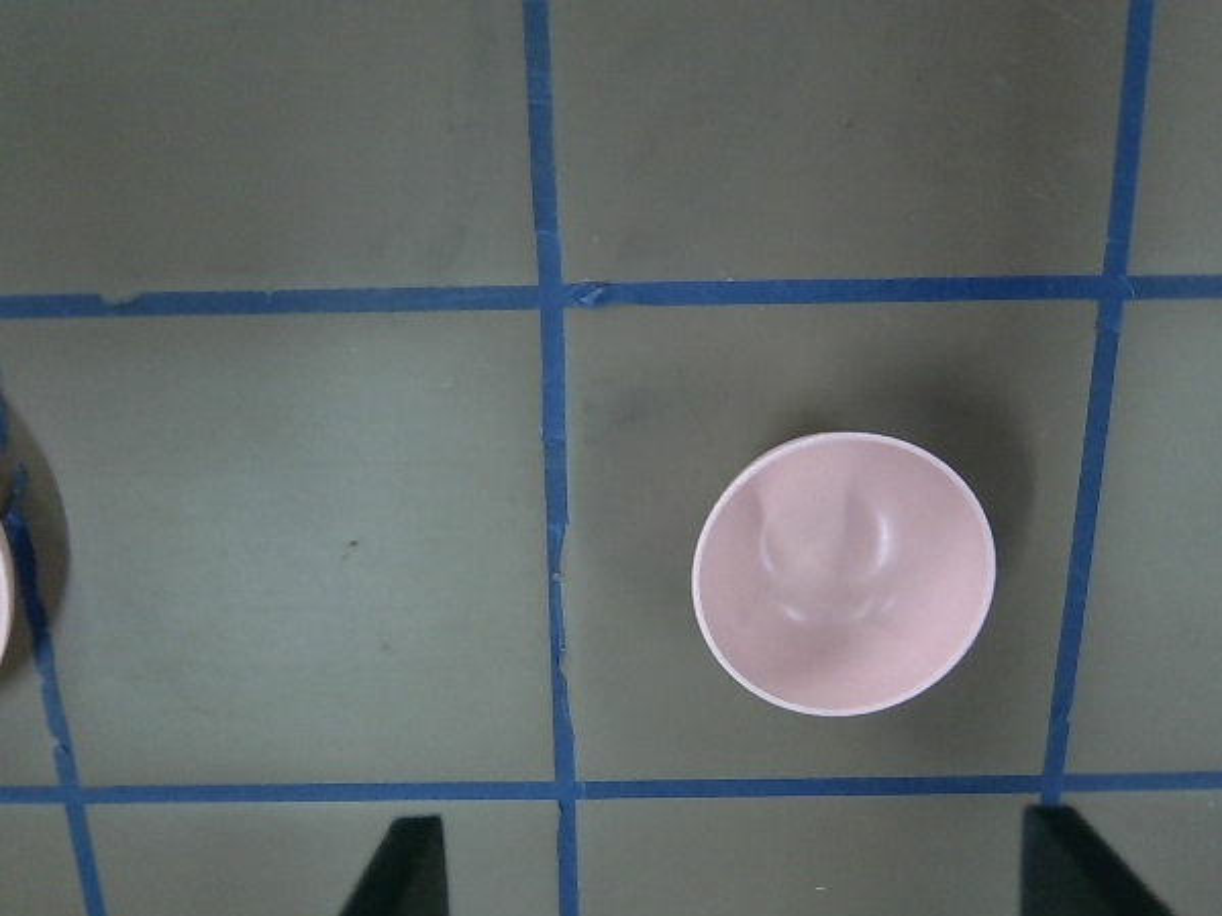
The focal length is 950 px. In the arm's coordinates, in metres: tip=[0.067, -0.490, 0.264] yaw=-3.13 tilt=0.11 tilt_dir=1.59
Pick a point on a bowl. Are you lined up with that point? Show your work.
Bowl: pixel (845, 562)
Going straight down, the gripper lands at: (687, 496)
Gap right in the picture ≈ 0.070 m
Gap up in the picture ≈ -0.032 m
Picture right, in the arm's axes = (cos(yaw), sin(yaw)) = (cos(-3.13), sin(-3.13)) = (-1.000, -0.012)
Picture up, in the arm's axes = (-sin(yaw), cos(yaw)) = (0.012, -1.000)
Move = gap right · picture right + gap up · picture up = 0.070 · (-1.000, -0.012) + (-0.032) · (0.012, -1.000) = (-0.070, 0.031) m
Goal = tip + move = (0.067, -0.490) + (-0.070, 0.031) = (-0.003, -0.459) m
Distance to move = √((-0.070)² + 0.031²) = 0.077 m
Lined up (within 0.02 m)? 0.077 ≥ 0.02, so no
